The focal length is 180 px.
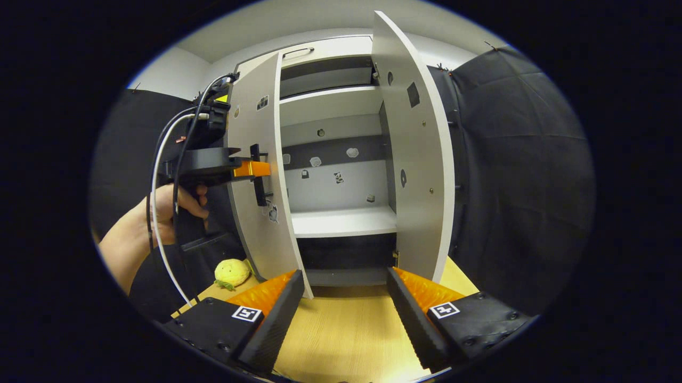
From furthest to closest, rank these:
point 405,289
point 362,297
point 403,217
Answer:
point 362,297 > point 403,217 > point 405,289

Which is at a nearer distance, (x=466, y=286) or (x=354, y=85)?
(x=466, y=286)

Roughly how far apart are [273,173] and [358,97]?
396 mm

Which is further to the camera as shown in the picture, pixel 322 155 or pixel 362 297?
pixel 322 155

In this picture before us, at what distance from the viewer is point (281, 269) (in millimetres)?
426

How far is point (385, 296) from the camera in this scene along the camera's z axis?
520mm

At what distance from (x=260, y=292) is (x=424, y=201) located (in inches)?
9.68

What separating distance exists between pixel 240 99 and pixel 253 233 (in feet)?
1.503

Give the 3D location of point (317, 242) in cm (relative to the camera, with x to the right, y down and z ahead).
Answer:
(-11.8, 25.4, 78.1)

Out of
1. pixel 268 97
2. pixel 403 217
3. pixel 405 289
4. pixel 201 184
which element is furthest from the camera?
pixel 403 217

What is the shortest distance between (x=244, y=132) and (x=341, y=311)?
695mm

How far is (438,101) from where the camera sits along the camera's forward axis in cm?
15.2

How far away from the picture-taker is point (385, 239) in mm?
750

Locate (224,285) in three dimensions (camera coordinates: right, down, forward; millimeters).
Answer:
(-595, 515, 593)

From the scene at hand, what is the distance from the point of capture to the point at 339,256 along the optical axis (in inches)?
26.27

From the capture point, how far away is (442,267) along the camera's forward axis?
19.7 centimetres

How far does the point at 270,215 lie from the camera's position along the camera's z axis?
36.7 cm

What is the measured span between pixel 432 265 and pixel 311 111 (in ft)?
2.116

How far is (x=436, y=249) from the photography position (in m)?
0.199

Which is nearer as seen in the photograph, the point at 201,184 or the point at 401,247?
the point at 201,184

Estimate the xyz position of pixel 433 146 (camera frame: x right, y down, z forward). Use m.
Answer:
(0.114, -0.069, 0.182)

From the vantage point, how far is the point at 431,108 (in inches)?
6.28

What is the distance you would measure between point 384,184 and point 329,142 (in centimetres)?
31.3
